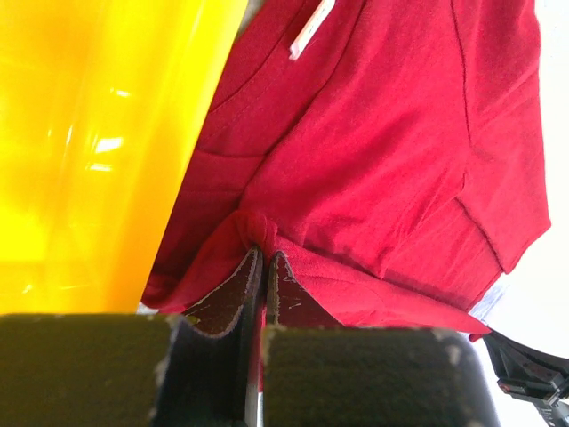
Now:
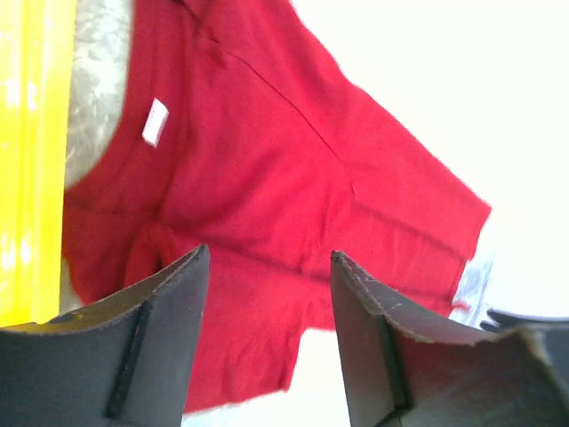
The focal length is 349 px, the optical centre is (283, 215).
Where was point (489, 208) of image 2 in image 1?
[549, 225]
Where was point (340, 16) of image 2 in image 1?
out of view
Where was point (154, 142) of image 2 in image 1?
[298, 54]
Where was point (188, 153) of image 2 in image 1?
[331, 85]
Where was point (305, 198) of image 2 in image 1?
[418, 179]
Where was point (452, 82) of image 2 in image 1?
out of view
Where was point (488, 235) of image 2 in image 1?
[528, 250]
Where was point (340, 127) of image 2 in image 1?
[490, 101]
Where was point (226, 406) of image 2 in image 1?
hidden
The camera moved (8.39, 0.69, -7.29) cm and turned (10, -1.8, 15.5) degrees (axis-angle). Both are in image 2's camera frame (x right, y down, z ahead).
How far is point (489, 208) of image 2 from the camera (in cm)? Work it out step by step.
In image 1: (549, 225)
Lens distortion: small
Without the rotation = (549, 225) rotated by (-10, 1.8, -15.5) degrees = (568, 211)
Shift in x = 568 - 489 = 79 px
Pixels from centre = 568 - 283 = 285 px
Depth = (focal length * move right - pixels from centre * move ahead) / shift = (349 * 8.39 - 285 * (-7.29)) / 79 = (2928.11 - (-2077.65)) / 79 = 5005.76 / 79 = 63.4 cm
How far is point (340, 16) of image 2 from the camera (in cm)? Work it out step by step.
In image 1: out of view, so can't triangulate
Estimated depth ~ 32.2 cm
